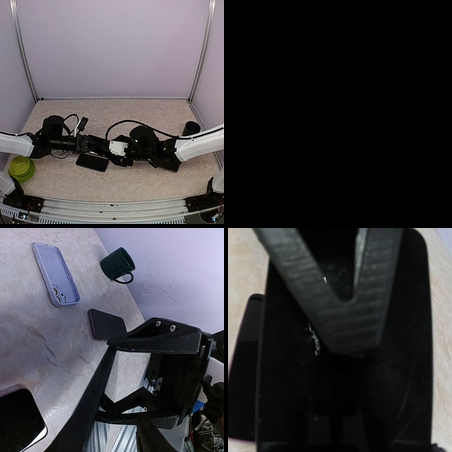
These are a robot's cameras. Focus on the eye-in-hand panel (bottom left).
The estimated depth of the dark green mug at pixel column 118, row 264 from the camera is 0.476 meters.
The range from the camera to point column 214, row 404 is 0.113 meters.
Comparing point column 137, row 291 and point column 67, row 391, the more distant object is point column 137, row 291.
By my estimate, the lavender phone case at pixel column 56, row 273 is 0.307 meters from the camera.
The straight-line distance between the dark green mug at pixel column 118, row 264 and the lavender phone case at pixel column 56, row 273 is 0.237 meters.
Comparing point column 132, row 428 with point column 17, row 340, the object at greater depth is point column 132, row 428.
Point column 12, row 359 is at a depth of 0.186 meters.
Seen from the camera, point column 148, row 406 lies at a depth of 0.179 meters.
